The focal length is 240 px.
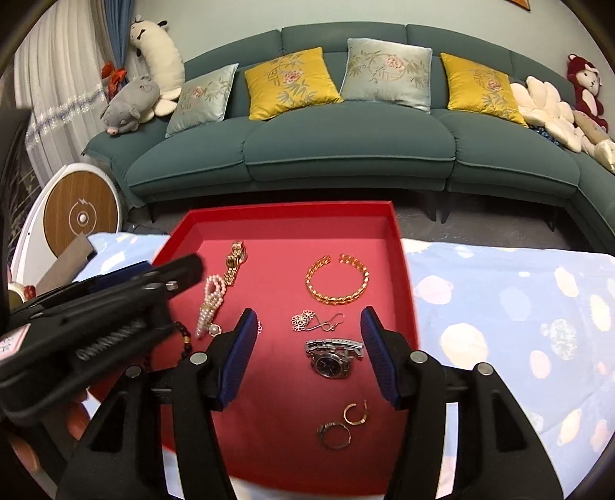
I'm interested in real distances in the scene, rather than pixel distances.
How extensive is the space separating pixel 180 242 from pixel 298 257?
140 mm

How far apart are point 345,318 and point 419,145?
63.1 centimetres

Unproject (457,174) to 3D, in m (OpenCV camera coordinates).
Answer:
(0.487, -0.245, 0.630)

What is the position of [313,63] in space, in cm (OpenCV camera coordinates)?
(2.9, -88.8, 87.2)

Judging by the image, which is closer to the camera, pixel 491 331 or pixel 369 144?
pixel 491 331

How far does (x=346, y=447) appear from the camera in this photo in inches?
4.53

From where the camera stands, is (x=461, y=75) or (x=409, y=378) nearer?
(x=409, y=378)

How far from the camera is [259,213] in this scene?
0.26 metres

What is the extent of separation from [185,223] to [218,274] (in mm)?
76

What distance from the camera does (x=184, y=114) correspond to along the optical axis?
3.240ft

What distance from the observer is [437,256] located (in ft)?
0.73

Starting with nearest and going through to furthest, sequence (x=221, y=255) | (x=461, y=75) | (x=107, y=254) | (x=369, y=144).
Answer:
(x=221, y=255) → (x=107, y=254) → (x=369, y=144) → (x=461, y=75)

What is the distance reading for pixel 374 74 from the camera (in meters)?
0.80

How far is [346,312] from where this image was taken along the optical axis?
198mm

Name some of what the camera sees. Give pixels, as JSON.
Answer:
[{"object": "blue spotted cloth", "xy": [519, 308]}]

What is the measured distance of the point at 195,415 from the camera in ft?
0.16

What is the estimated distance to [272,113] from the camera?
90.2 cm

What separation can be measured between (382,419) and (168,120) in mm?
1568
